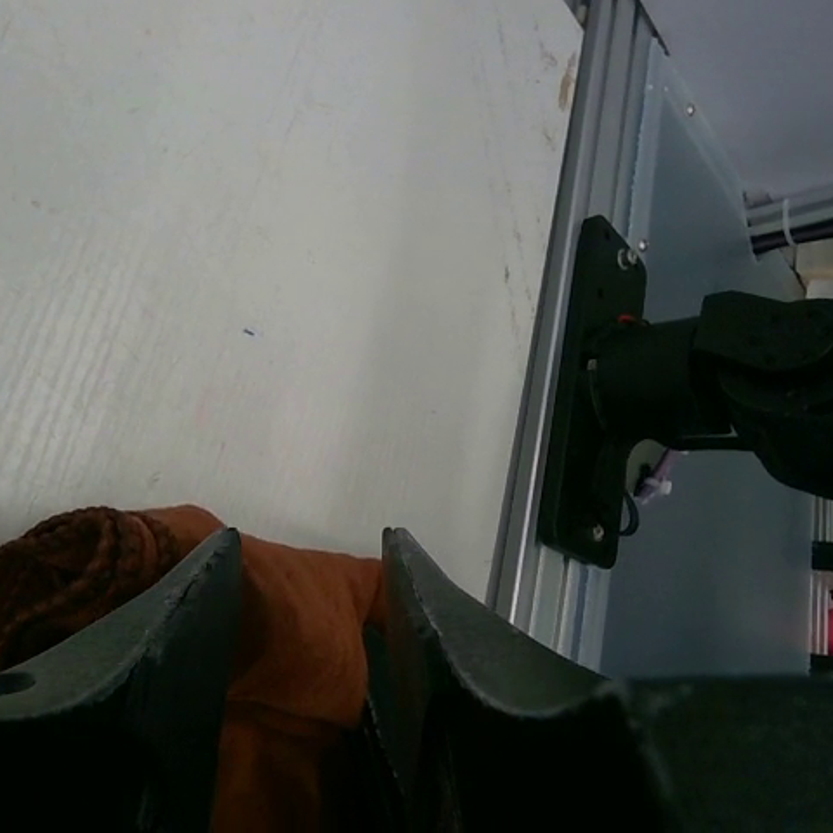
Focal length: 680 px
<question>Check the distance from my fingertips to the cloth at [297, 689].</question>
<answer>That's about 77 mm.</answer>
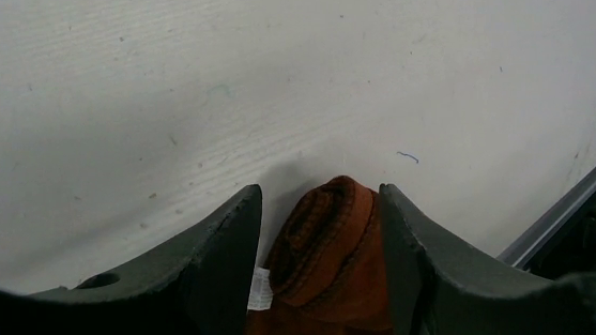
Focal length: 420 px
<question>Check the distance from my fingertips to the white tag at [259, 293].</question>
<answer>That's about 129 mm.</answer>
